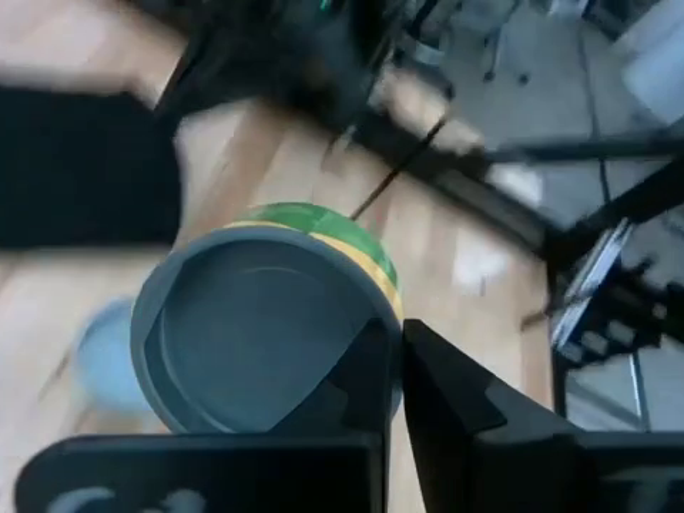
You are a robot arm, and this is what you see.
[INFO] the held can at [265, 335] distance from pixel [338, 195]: 35.7 centimetres
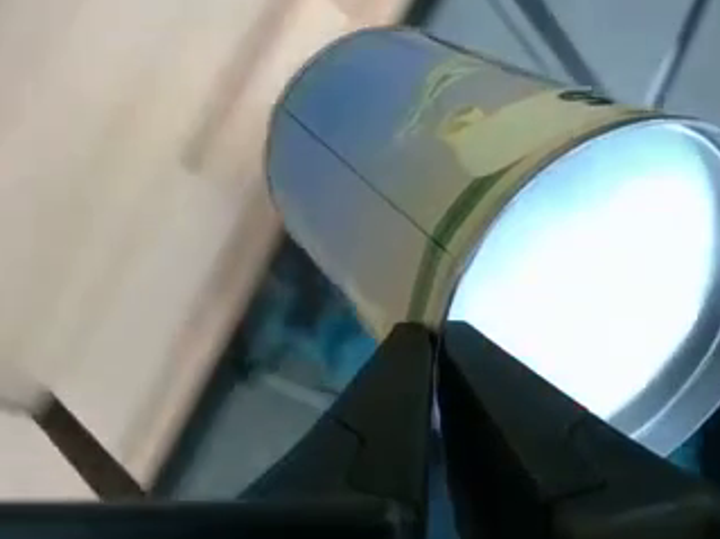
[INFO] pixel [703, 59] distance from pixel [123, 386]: 234.3 centimetres
